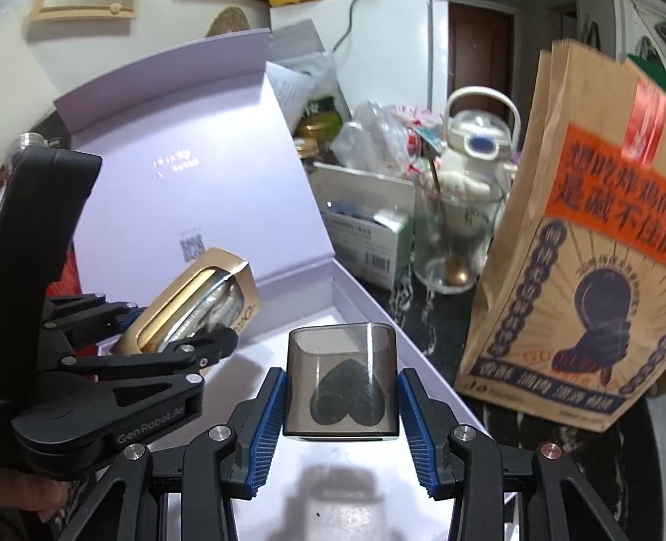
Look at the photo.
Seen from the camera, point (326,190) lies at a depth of 12.3 in.
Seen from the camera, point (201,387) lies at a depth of 4.3 in.
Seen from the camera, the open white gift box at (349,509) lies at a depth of 5.6 in.
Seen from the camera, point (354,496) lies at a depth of 5.9 in.
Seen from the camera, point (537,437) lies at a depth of 6.5 in.
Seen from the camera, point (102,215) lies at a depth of 8.1 in.
